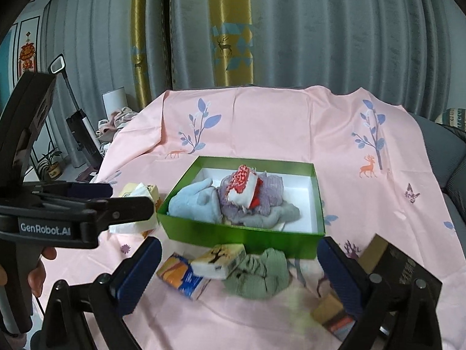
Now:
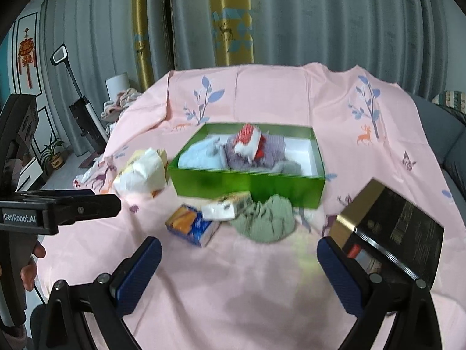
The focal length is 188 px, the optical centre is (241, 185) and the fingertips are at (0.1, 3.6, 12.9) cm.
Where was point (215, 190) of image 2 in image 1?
[207, 238]
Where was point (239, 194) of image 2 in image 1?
[232, 249]
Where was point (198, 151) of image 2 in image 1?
[189, 196]
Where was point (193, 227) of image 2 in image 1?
[184, 281]
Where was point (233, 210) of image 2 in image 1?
[225, 271]
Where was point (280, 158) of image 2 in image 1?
[277, 204]
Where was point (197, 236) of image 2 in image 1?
[188, 292]
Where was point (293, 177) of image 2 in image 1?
[289, 233]
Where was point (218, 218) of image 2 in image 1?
[209, 276]
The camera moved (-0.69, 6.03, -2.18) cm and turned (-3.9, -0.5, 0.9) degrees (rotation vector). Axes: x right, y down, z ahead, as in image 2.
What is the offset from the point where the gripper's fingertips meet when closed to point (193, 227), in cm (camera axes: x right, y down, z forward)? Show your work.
Match in image 1: (184, 281)
Lens distortion: too large to triangulate
Depth by eye ~ 26.3 cm
Right of the camera ~ -7.0 cm
Down from the camera ~ 6.1 cm
Offset = (right, down, depth) - fingertips = (-7.0, 6.1, 26.3) - (0.1, 3.6, 12.9) = (-7.1, 2.5, 13.4) cm
Between the fingers? no
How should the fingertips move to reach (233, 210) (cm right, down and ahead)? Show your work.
Match in image 1: (225, 271)
Lens distortion: too large to triangulate
Depth by eye ~ 24.4 cm
Right of the camera = (x - centre x) * depth / focal length = (233 - 241) * 24.4 / 188 = -1.0 cm
Down from the camera = (y - centre y) * depth / focal length = (210 - 185) * 24.4 / 188 = 3.2 cm
Offset = (right, down, depth) - fingertips = (-1.0, 3.2, 24.4) - (0.1, 3.6, 12.9) = (-1.1, -0.4, 11.5) cm
Between the fingers? no
